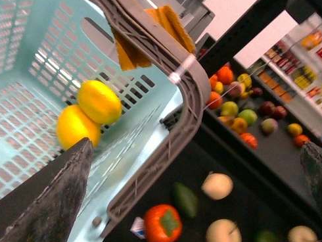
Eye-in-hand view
How big is the gap between the gripper tips and the pale green basket at (10, 31), in centimeters? Number only.
Answer:
38.3
